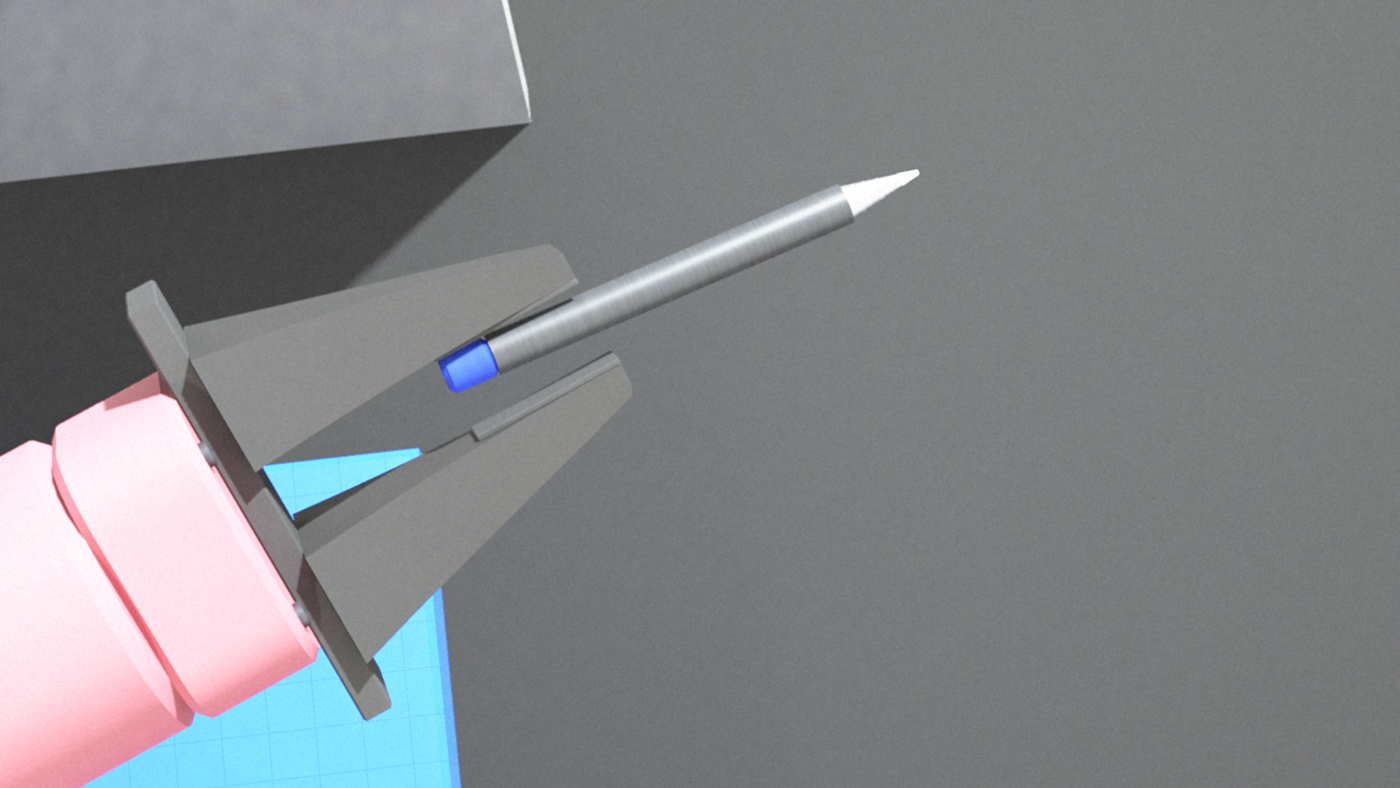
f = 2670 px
Tell me the distance from the viewpoint to the pen at column 664, row 281. -> 0.49 m
The surface at column 570, row 554 vs the surface at column 152, row 655: is the first one nearer the camera? (yes/no) -> no
Which one is farther, camera-wise: the surface at column 234, row 455 or the surface at column 729, row 554? -> the surface at column 729, row 554
What's the distance to the surface at column 1030, row 672 from the camera position? -> 1.41 m
So how far is the surface at column 152, row 655 from the surface at column 528, row 707? -> 0.95 m
Need depth of the surface at column 528, row 707 from the camera. -> 1.41 m
